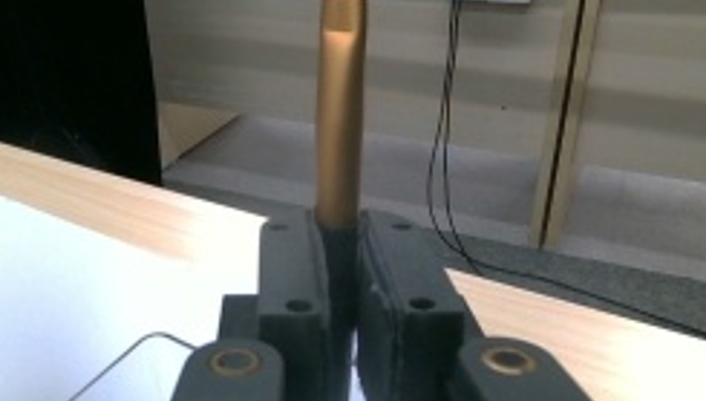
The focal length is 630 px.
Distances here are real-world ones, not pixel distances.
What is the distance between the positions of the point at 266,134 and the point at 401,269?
7.133 feet

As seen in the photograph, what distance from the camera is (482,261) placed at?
160.6 cm

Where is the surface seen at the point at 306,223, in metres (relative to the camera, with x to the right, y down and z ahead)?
(-0.008, 0.004, 0.104)

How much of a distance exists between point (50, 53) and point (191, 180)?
616 millimetres

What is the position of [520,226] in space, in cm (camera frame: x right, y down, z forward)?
(42.1, 6.8, 166.0)

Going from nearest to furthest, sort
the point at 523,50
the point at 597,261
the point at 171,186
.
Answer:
the point at 523,50 < the point at 597,261 < the point at 171,186

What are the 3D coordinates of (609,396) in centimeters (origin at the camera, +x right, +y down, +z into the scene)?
(13.3, 10.3, 34.1)

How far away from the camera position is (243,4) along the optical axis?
5.377 feet

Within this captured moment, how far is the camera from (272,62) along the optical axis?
1.685 meters

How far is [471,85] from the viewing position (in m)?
1.482

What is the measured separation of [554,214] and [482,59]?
1.380 ft

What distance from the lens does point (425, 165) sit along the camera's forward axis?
5.885ft

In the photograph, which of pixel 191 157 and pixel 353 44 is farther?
pixel 191 157

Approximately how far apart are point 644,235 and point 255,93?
107.0 cm

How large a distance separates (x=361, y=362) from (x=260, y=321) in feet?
0.077

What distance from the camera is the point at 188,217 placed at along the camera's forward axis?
514mm

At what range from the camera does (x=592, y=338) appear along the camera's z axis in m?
0.382

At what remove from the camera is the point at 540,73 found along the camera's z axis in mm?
1403

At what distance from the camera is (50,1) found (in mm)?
1409

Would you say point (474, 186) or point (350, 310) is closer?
point (350, 310)

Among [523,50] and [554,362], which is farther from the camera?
[523,50]

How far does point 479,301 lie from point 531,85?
109.6cm

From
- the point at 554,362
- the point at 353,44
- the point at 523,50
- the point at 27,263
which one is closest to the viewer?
the point at 554,362
